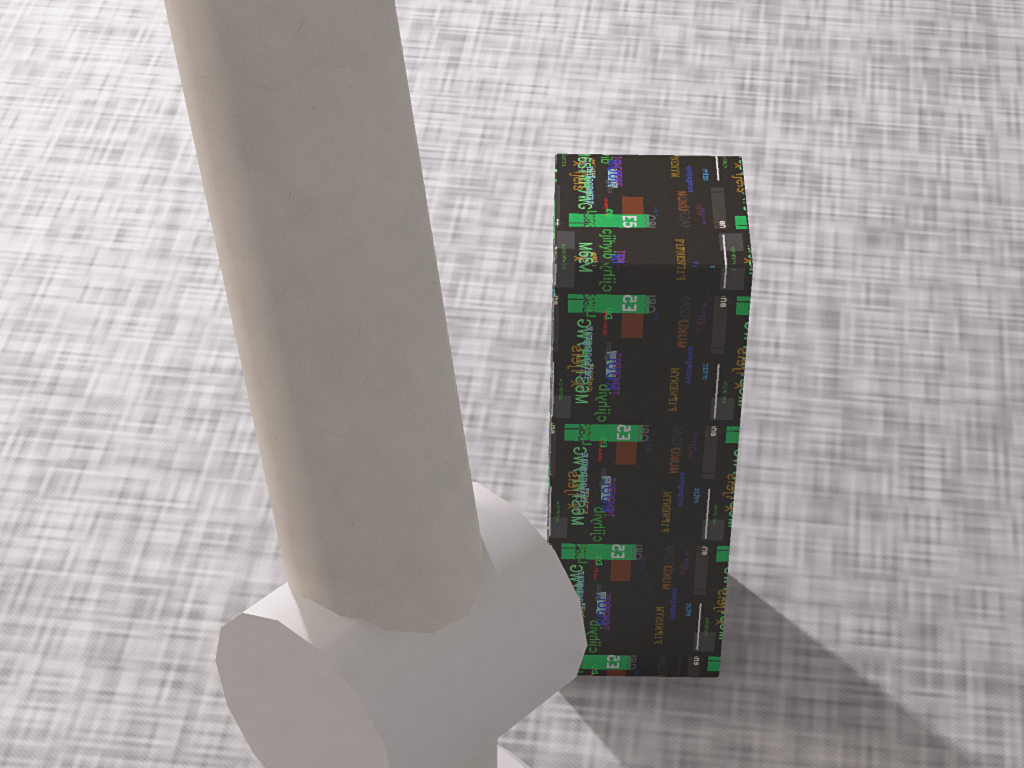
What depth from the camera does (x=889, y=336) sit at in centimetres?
122.6

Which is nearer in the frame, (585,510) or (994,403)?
(585,510)

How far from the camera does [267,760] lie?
2.886 feet

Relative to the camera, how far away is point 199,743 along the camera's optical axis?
1014 mm

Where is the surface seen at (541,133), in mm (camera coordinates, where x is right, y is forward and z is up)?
(16, 1364, 136)

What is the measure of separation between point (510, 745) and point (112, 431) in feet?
0.882

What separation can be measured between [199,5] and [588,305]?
249 millimetres

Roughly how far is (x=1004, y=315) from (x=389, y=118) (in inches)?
22.35

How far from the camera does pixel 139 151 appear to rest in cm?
134.8

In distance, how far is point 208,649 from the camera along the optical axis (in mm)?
1056

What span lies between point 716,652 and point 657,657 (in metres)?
0.024

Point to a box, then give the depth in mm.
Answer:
[647,402], 952 mm

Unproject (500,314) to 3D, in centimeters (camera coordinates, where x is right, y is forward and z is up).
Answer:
(-0.6, 123.8, 3.4)

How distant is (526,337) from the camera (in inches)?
48.17

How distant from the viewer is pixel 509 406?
1.182 m

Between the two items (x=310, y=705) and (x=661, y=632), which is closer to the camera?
(x=310, y=705)

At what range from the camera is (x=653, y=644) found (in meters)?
1.032

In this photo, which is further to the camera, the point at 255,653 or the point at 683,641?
the point at 683,641
